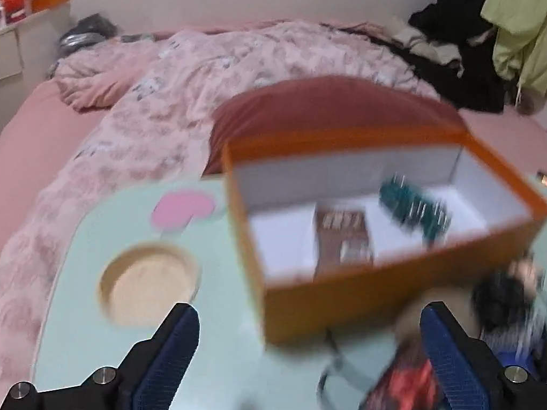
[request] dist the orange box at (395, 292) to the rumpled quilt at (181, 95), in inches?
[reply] 24.5 in
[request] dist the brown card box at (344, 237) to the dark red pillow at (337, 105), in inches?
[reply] 7.2 in
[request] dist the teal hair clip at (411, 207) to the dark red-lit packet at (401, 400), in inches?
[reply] 6.4 in
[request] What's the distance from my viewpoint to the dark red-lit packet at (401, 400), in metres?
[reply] 0.143 m
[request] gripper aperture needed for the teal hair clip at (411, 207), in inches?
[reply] 1.4 in
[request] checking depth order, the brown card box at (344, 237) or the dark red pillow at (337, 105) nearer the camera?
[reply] the brown card box
